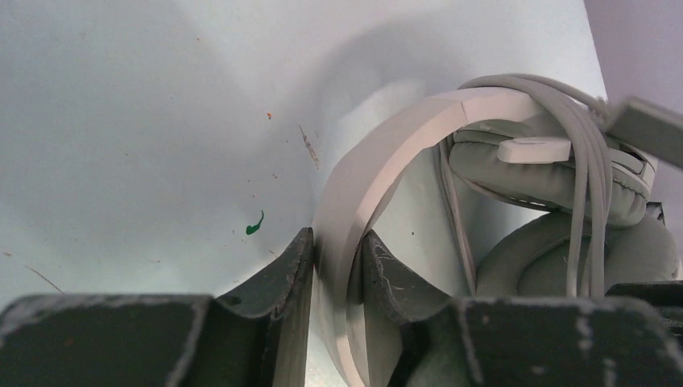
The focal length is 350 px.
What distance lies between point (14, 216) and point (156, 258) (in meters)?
0.046

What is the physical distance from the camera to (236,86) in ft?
0.504

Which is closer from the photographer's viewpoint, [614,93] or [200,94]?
[200,94]

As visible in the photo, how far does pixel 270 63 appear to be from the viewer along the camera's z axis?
0.162 metres

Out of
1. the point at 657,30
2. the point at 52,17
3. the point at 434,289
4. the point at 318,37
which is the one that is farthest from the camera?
the point at 657,30

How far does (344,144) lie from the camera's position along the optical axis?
184mm

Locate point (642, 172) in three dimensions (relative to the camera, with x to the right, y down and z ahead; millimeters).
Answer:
(142, -10, 164)

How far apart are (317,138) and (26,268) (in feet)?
0.407

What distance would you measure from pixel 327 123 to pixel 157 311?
15.3cm

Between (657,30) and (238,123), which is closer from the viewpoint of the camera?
(238,123)

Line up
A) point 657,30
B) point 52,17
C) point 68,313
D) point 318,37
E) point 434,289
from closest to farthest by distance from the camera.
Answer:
point 68,313, point 434,289, point 52,17, point 318,37, point 657,30

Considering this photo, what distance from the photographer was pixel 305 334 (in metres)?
0.113

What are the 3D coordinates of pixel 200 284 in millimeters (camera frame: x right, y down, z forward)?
(-62, 38, 148)

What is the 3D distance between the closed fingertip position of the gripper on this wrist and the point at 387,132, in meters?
0.048

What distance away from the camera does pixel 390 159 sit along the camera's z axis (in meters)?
0.128

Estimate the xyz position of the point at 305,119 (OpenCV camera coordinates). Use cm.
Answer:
(-1.9, -3.7, 17.2)

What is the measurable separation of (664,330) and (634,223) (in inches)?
7.14

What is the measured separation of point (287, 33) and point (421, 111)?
7.8 cm

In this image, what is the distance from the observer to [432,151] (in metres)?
0.219

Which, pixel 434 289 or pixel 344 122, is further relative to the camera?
pixel 344 122

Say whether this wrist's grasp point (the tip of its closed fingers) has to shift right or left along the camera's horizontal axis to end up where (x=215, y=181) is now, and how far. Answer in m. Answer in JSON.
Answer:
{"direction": "left", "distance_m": 0.053}

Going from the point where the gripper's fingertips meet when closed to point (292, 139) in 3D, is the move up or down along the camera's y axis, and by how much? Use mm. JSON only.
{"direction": "up", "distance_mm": 44}

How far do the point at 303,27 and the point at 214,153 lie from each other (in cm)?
7.6

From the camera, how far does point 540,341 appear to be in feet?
0.106

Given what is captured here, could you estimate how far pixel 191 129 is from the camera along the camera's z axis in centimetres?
14.4

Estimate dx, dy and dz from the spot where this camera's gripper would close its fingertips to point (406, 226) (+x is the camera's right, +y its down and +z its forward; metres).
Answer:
(0.040, 0.002, 0.059)

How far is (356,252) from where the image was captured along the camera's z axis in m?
0.132
